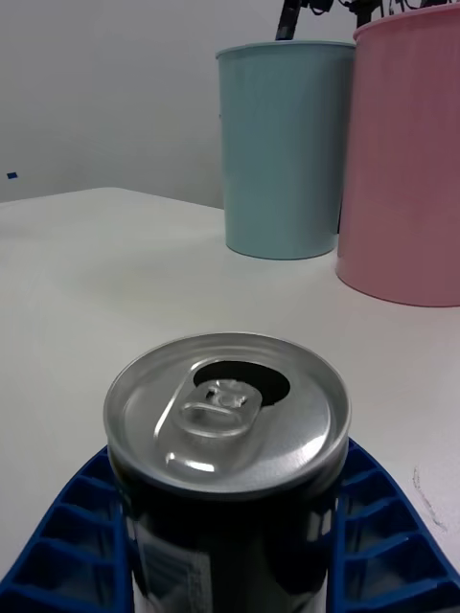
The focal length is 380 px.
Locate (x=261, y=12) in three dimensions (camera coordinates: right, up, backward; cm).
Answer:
(17.4, 146.8, -183.6)

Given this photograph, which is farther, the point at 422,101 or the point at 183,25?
the point at 183,25

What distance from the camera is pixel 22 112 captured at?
4.059 ft

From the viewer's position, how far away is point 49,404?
0.765ft

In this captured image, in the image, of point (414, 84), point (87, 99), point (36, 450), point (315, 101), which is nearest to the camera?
point (36, 450)

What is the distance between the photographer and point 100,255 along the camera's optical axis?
1.594 ft

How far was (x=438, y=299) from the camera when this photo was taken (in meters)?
0.336

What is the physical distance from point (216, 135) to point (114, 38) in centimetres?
62.4

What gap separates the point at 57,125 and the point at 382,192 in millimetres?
1365

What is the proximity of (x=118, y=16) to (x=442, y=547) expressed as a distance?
1761 millimetres

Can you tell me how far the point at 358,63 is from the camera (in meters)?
0.314

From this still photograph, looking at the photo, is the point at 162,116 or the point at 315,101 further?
the point at 162,116

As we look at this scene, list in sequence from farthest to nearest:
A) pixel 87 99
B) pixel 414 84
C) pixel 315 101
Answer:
pixel 87 99 > pixel 315 101 > pixel 414 84

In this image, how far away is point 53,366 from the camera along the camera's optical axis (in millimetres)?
269

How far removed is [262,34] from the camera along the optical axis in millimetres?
1881

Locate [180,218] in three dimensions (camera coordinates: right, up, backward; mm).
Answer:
(-78, 157, -654)

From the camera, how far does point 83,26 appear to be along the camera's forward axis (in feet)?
4.254

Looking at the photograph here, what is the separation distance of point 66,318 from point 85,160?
1.309 metres

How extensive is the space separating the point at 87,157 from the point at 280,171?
1265 millimetres

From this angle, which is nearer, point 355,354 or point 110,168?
point 355,354

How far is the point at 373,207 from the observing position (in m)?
0.333

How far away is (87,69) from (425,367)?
155.2 centimetres

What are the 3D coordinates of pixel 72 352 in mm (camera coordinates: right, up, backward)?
(-117, -33, -285)
